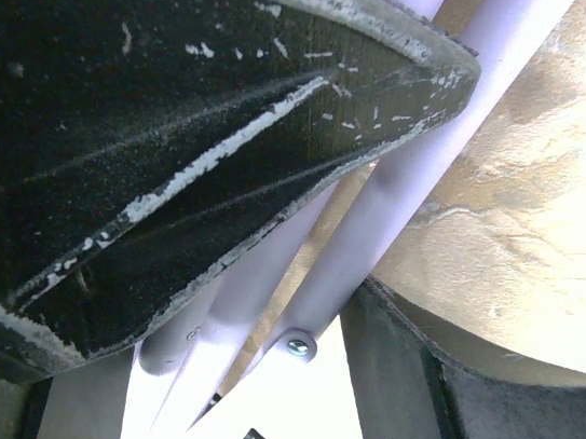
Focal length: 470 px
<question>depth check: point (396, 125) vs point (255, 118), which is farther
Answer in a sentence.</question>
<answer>Point (396, 125) is further away.</answer>
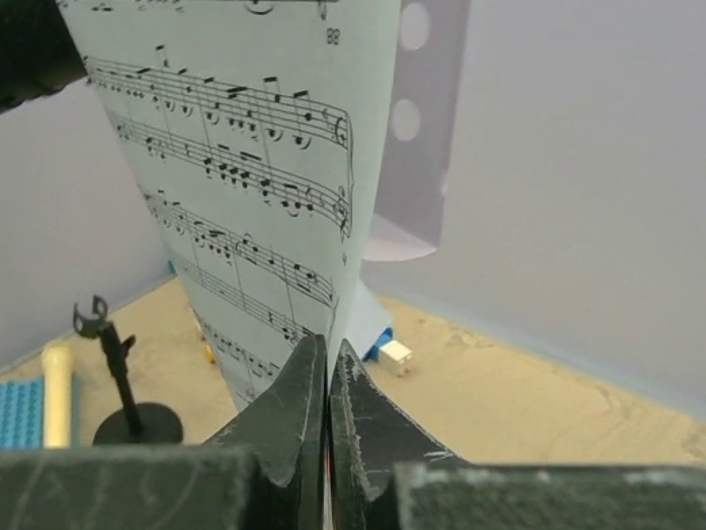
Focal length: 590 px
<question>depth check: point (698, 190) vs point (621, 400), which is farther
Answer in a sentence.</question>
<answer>Point (621, 400) is further away.</answer>
